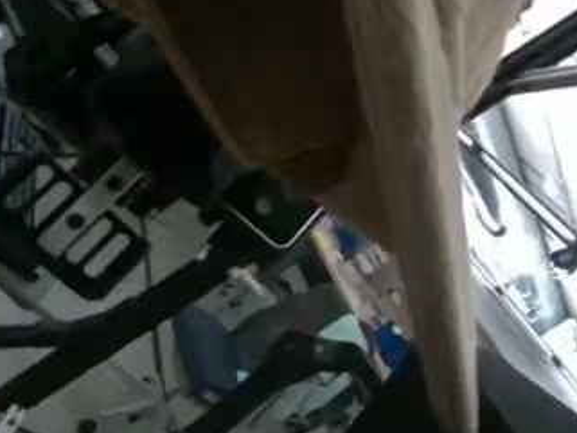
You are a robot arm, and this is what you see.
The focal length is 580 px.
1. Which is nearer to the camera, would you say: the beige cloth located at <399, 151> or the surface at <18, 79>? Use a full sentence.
Looking at the beige cloth located at <399, 151> and the surface at <18, 79>, what sits nearer the lens is the beige cloth located at <399, 151>.
